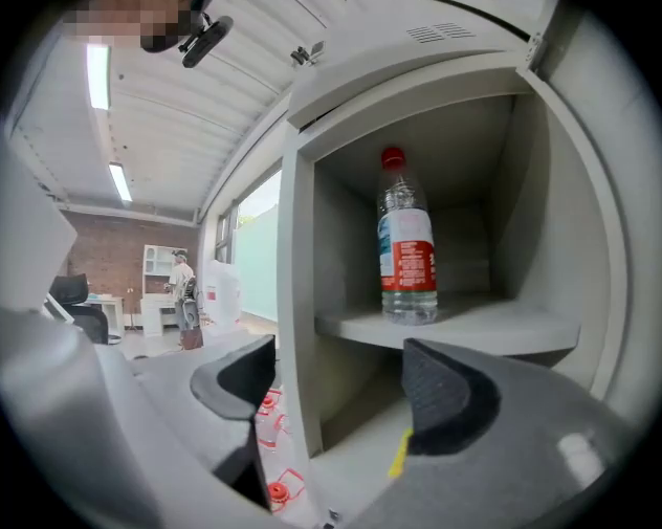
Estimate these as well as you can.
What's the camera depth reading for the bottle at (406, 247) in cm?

15 centimeters

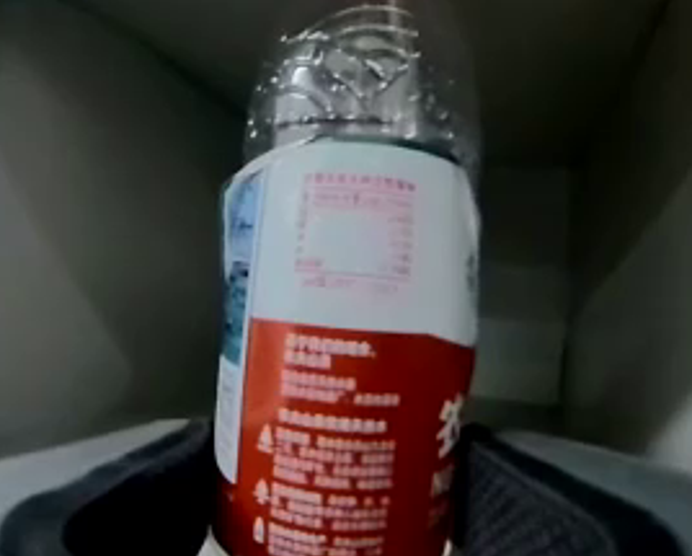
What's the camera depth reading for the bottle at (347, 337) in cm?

7 centimeters

